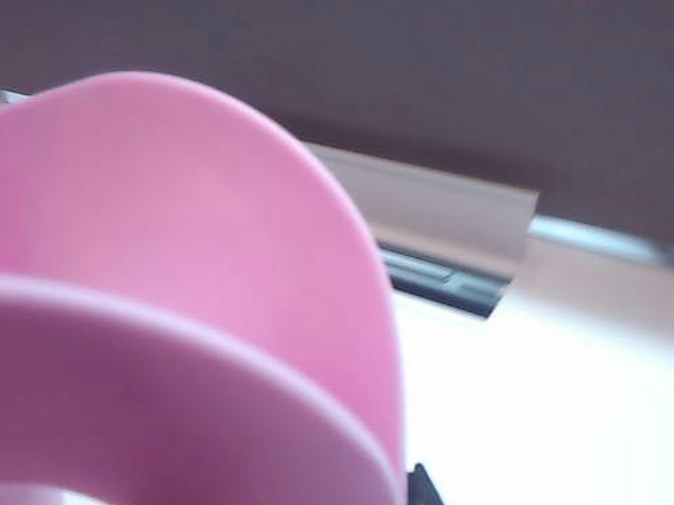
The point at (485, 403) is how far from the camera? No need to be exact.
Approx. 0.34 metres.
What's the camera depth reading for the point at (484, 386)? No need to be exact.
Approx. 0.36 metres.
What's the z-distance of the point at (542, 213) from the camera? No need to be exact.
Approx. 0.50 metres.
